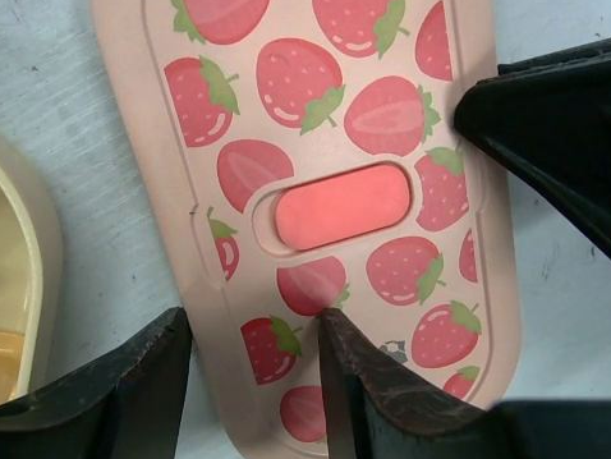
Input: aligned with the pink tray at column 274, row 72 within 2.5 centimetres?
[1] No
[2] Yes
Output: 1
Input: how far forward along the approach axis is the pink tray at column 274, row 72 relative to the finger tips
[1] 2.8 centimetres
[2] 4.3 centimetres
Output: 2
